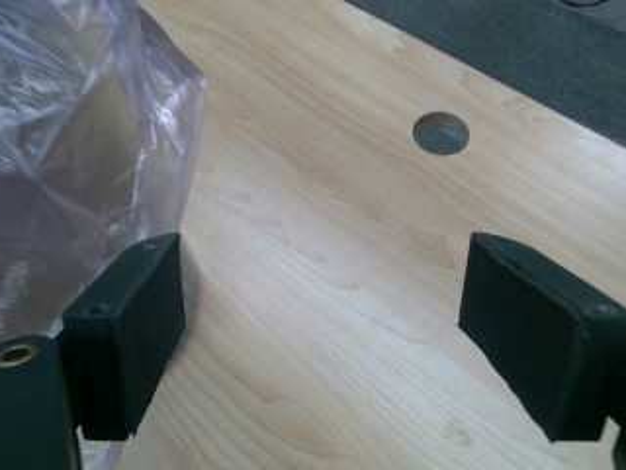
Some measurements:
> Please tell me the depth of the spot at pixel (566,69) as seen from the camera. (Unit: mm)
1284 millimeters.
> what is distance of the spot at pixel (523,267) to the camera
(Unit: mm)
82 millimeters.
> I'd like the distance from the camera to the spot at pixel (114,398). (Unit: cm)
6.8 centimeters.
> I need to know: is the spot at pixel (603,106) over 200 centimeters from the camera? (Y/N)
N.
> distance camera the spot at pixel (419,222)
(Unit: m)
0.353 meters.
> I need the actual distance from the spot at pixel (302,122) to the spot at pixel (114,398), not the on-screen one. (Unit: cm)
36.0 centimeters.
